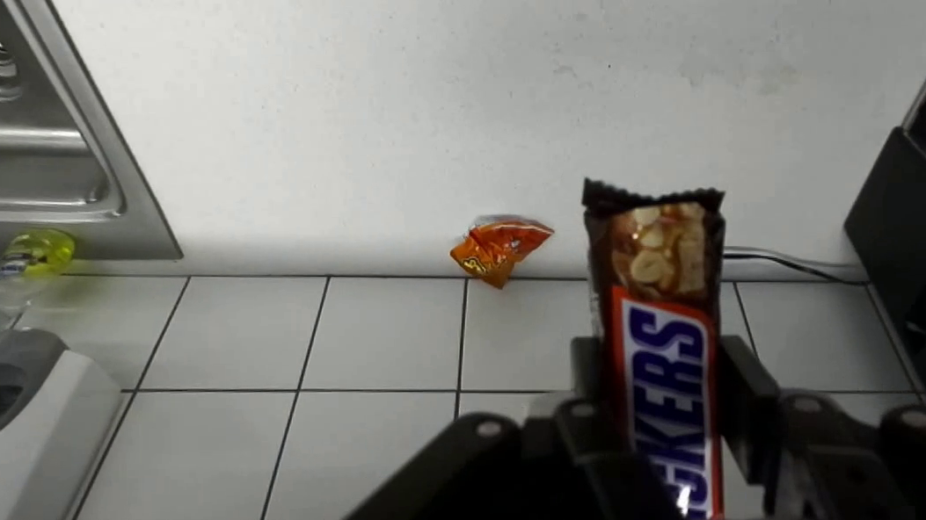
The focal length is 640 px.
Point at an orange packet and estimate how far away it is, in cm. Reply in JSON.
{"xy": [506, 235], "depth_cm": 85.9}
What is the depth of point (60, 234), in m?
0.87
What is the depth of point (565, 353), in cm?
87.8
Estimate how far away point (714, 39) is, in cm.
68.9
